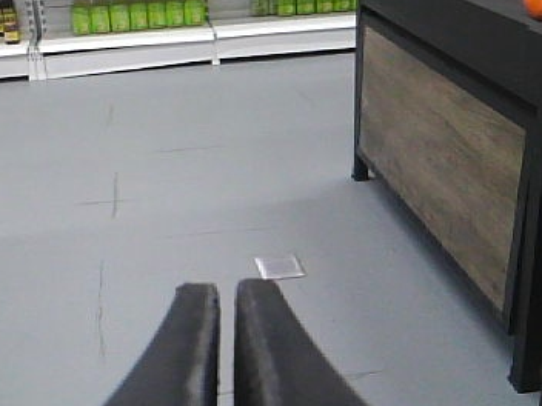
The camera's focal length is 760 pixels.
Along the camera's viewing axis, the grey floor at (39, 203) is 2.49 meters out.
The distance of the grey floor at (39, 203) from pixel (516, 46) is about 1.70 meters.
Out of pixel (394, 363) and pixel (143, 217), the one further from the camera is pixel (143, 217).
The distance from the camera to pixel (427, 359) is 1.70 meters.
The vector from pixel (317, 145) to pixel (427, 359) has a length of 1.32 meters.
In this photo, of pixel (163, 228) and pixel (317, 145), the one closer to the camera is pixel (163, 228).
